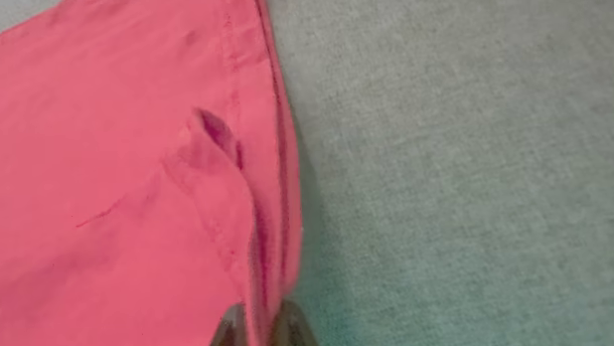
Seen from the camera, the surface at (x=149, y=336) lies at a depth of 13 cm.
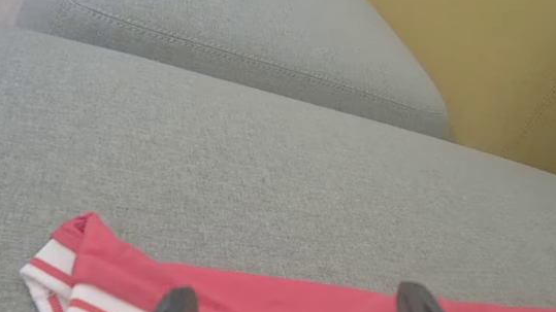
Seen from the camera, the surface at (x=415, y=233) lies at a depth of 32 cm.
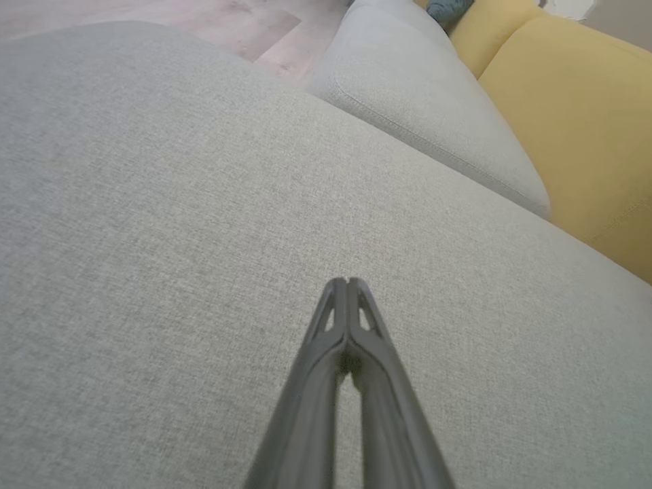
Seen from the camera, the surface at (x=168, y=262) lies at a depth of 17 cm.
